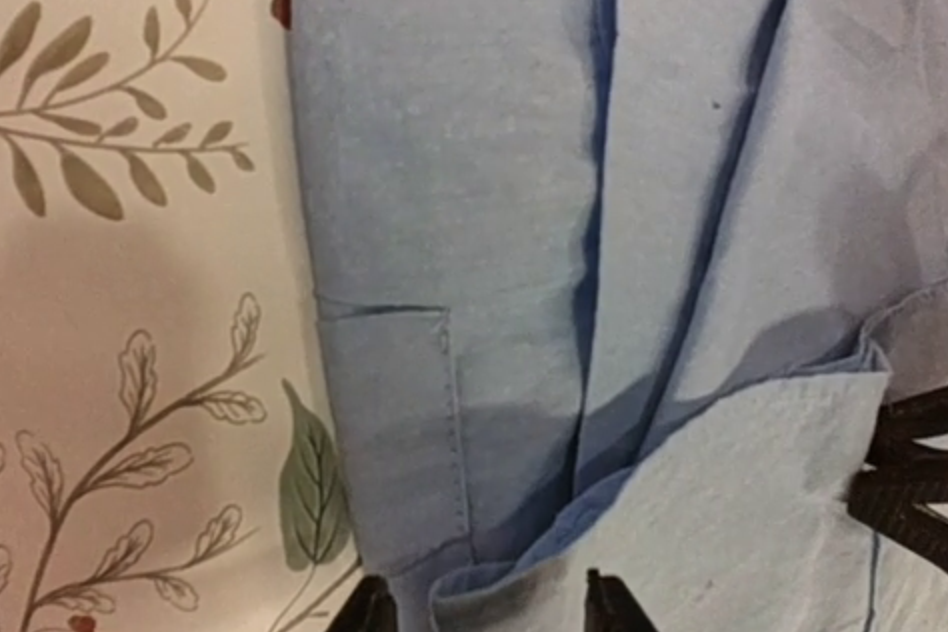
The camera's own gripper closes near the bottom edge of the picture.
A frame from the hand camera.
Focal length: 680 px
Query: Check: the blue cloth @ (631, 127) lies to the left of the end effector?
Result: No
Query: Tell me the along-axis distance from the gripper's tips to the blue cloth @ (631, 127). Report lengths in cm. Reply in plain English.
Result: The forward offset of the blue cloth @ (631, 127) from the gripper's fingertips along the approach axis is 7.0 centimetres.
